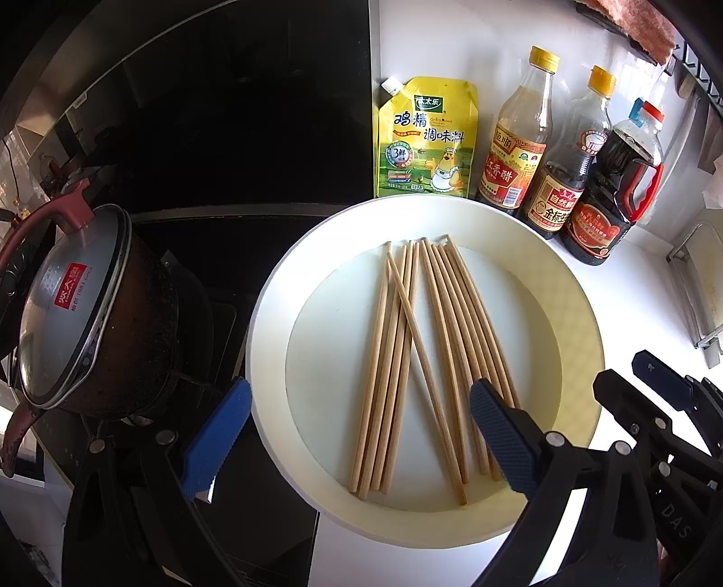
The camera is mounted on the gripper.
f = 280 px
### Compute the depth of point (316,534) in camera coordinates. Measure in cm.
roughly 16.6 centimeters

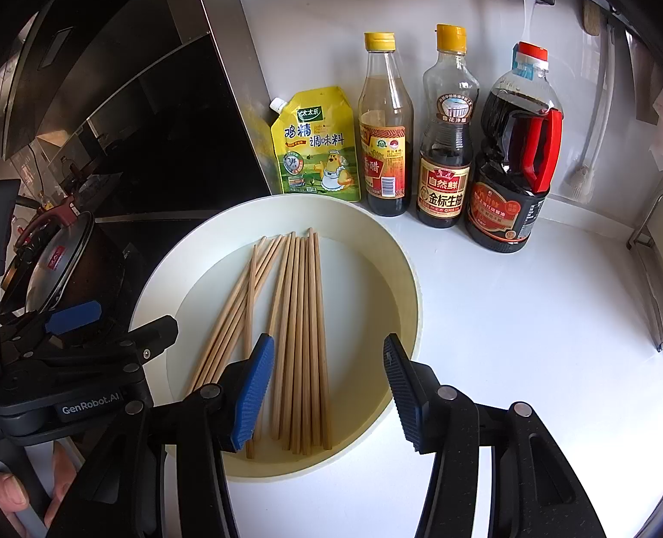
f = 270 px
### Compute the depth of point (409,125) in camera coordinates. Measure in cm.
roughly 26.0 centimeters

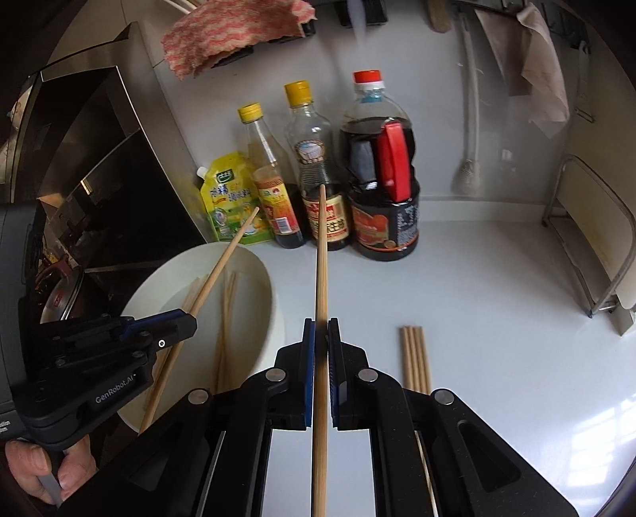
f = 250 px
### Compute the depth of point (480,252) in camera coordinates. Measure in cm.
roughly 32.3 centimeters

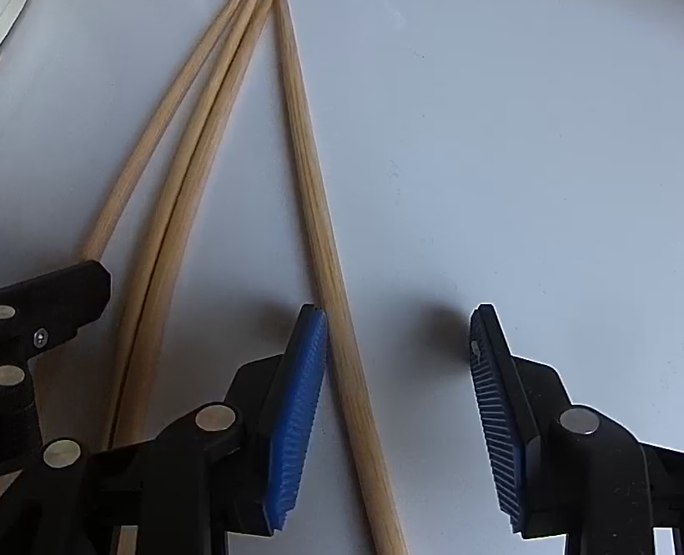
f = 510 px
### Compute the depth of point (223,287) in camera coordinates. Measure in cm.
roughly 14.5 centimeters

